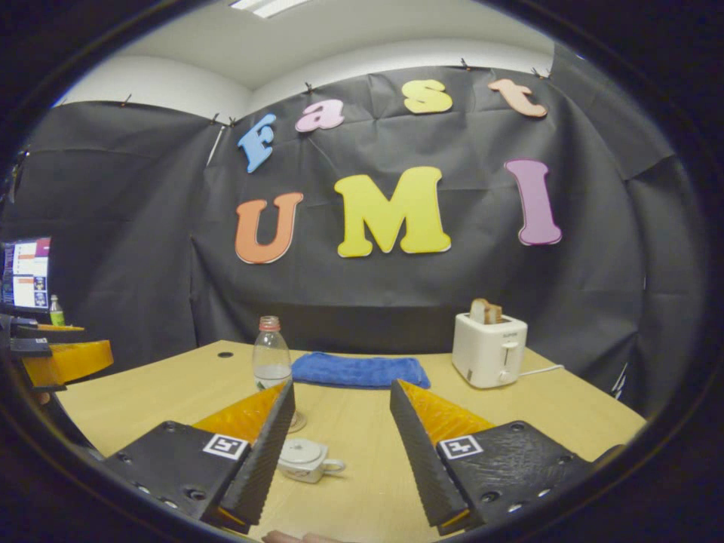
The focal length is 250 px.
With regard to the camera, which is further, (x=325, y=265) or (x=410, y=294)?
(x=325, y=265)

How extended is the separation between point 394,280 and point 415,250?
121 millimetres

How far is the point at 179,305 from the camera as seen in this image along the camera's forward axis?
864mm

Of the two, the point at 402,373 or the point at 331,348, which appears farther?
the point at 331,348

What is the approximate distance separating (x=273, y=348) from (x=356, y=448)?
220 millimetres

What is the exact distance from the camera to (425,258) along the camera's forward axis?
0.685 m

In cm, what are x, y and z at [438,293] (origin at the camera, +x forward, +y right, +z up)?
(66.7, 21.9, -7.1)

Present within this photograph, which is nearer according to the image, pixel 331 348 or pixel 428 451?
pixel 428 451

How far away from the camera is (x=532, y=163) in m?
0.544

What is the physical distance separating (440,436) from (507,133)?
36.40 inches

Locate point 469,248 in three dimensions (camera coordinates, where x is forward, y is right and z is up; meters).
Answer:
(0.642, 0.305, 0.074)

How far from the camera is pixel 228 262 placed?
2.847ft

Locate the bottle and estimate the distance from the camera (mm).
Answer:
(271, 360), 312 mm

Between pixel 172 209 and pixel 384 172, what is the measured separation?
99.1 cm

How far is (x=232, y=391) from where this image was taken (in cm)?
43.6

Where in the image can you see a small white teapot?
(306,458)

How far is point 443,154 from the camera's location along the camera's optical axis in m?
0.681

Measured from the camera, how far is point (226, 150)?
1022 millimetres

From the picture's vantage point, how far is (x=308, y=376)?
0.532 metres
